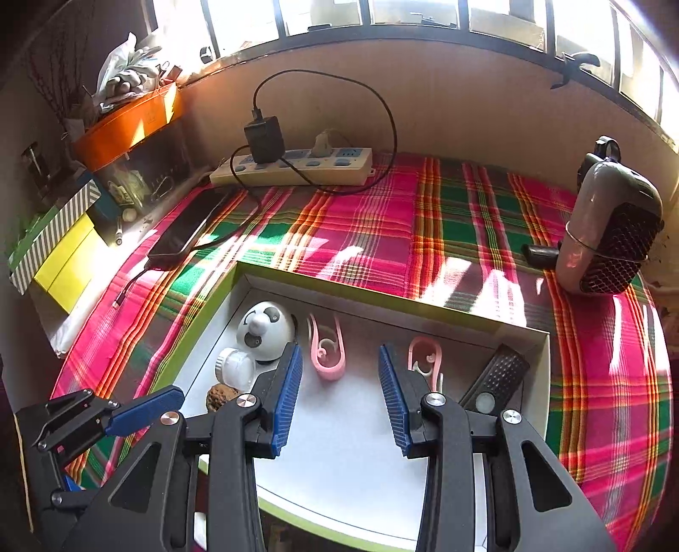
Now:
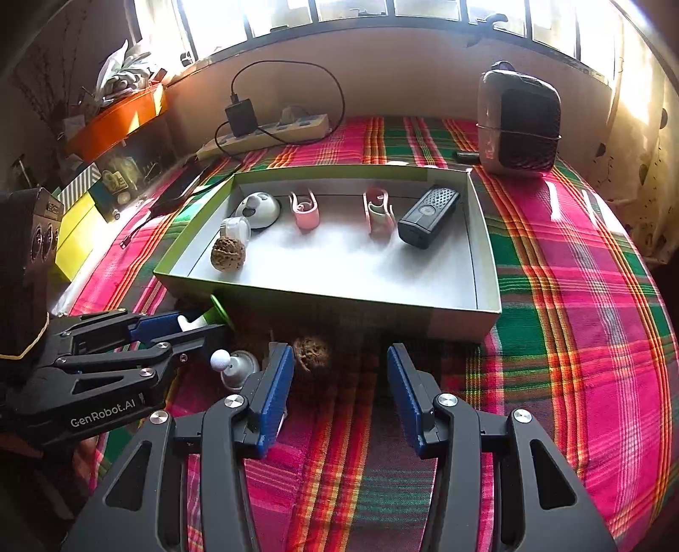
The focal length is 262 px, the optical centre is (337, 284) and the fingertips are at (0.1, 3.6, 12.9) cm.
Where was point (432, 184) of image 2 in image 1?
[499, 342]
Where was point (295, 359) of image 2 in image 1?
out of view
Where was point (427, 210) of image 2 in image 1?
[485, 404]
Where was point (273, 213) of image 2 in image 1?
[285, 338]
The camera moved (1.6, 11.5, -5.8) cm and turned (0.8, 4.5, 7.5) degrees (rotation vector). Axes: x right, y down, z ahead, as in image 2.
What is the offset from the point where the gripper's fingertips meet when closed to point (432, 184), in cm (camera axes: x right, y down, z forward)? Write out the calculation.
In image 1: (499, 342)
Lens distortion: too large to triangulate
Depth by eye ≈ 21.3 cm
Right of the camera ≈ 8.5 cm
Down from the camera ≈ -9.1 cm
From the fingertips = (right, down, depth) - fingertips = (8.5, -9.1, 21.3) - (0.1, 3.6, 12.9) = (8.4, -12.7, 8.4) cm
Is that point where the fingertips would close? no
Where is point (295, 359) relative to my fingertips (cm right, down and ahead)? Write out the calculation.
In image 1: out of view, so can't triangulate
Depth by eye ≈ 13.0 cm
Right of the camera ≈ -2.2 cm
Down from the camera ≈ 3.9 cm
From the fingertips = (right, down, depth) - fingertips = (-2.2, 3.9, 13.0) - (0.1, 3.6, 12.9) = (-2.3, 0.3, 0.1) cm
Is that point where the fingertips would close? maybe
